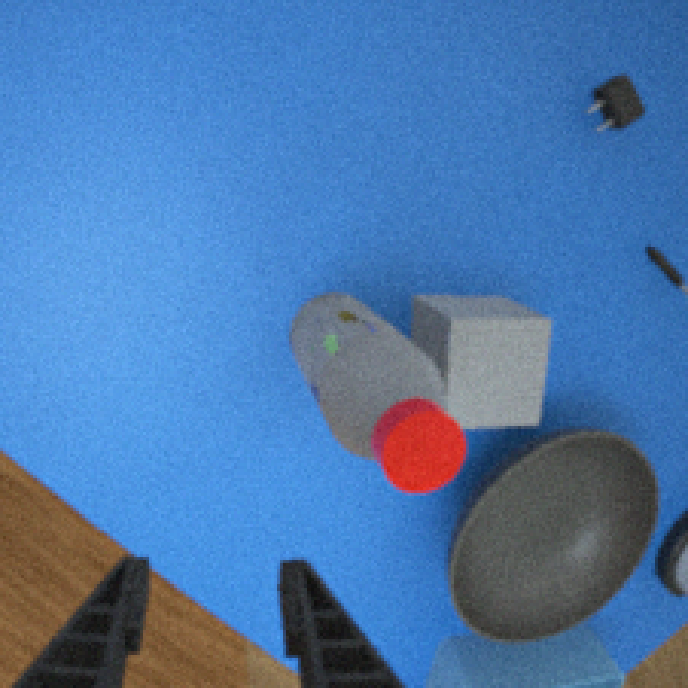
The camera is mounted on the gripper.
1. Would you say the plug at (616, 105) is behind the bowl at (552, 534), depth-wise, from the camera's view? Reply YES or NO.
NO
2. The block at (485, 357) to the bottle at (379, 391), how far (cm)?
It's about 11 centimeters.
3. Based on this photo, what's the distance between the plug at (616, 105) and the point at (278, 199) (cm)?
About 22 centimeters.
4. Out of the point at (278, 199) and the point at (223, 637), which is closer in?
The point at (278, 199) is closest.
